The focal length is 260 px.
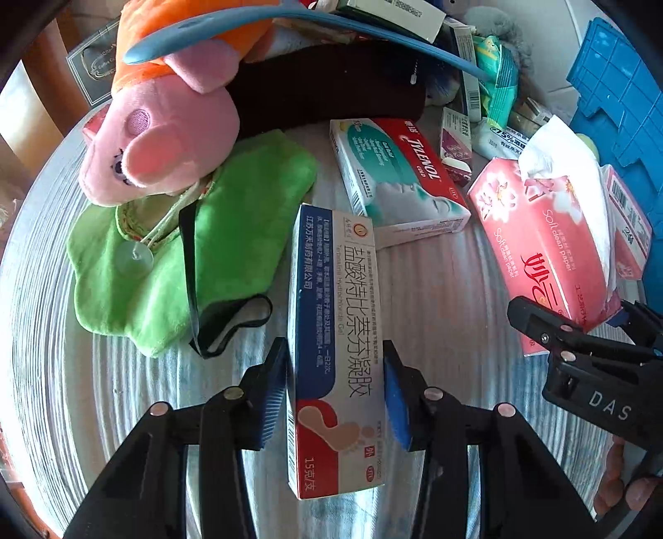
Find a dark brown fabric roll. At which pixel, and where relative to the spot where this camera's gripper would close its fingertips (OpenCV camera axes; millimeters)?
(332, 87), offset (2, -182, 27)

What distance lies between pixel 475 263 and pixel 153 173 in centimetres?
21.3

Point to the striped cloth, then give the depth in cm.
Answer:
(448, 282), 15.5 cm

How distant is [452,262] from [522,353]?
0.286 feet

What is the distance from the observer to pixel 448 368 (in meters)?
0.13

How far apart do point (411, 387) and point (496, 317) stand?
0.11 meters

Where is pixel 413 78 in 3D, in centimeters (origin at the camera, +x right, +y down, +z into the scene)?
(7.1, -16.9, 16.0)

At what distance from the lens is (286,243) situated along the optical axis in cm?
14.8

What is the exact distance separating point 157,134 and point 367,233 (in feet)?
0.42

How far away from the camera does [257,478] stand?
0.349 feet

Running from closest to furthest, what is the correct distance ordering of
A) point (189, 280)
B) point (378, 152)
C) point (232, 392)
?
point (232, 392), point (189, 280), point (378, 152)

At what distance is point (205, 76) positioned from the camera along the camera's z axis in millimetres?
94

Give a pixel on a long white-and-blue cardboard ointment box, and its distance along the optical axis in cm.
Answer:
(336,332), 10.3 cm

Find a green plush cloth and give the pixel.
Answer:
[216, 216]

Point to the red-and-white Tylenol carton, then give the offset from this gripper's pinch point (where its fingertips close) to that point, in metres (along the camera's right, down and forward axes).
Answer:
(398,178), offset (0.044, -0.097, 0.019)

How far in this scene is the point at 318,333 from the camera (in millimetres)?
101

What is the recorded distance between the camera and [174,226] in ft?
0.47

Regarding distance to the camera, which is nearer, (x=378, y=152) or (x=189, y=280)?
(x=189, y=280)

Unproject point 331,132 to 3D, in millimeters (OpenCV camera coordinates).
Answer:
(1, -111, 173)

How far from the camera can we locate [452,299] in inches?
5.92

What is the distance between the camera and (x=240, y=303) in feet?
0.44

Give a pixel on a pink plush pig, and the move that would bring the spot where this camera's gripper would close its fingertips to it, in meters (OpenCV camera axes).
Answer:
(158, 137), offset (-0.092, -0.110, -0.032)

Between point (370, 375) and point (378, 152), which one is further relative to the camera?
point (378, 152)
